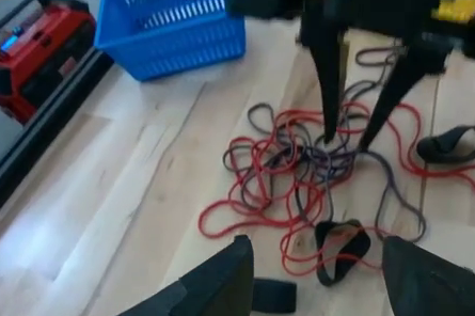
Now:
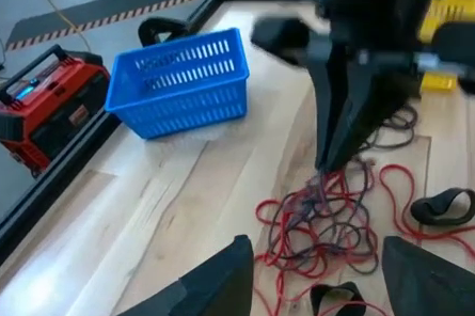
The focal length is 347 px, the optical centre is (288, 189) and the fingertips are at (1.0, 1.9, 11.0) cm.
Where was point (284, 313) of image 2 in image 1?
[288, 249]
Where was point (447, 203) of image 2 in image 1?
[454, 141]
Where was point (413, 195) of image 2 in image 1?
[419, 134]
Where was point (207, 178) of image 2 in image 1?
[206, 121]
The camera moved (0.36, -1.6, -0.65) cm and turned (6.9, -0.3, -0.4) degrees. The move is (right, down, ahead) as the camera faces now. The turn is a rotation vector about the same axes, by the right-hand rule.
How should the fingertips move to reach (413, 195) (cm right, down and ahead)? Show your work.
Same point in image 1: (419, 134)
Lens distortion: small
Corrected for the turn = (419, 134) rotated by (-6.9, 0.3, 0.4) degrees = (420, 177)
Disparity in y = 177 - 195 = -18 px
Pixels from centre = 177 - 189 = -12 px
Depth = (focal length * move down - pixels from centre * move ahead) / disparity = (347 * (-1.6) - (-12) * (-0.65)) / (-18) = (-555.2 - 7.8) / (-18) = -563 / (-18) = 31.3 cm
Right of the camera = (x - centre x) * depth / focal length = (413 - 288) * 31.3 / 347 = 11.3 cm
Down from the camera = (y - centre y) * depth / focal length = (195 - 189) * 31.3 / 347 = 0.5 cm
Offset = (right, down, depth) - fingertips = (11.3, 0.5, 31.3) - (1.0, 1.9, 11.0) = (10.3, -1.4, 20.3) cm
Would the fingertips close on that exact spot? no
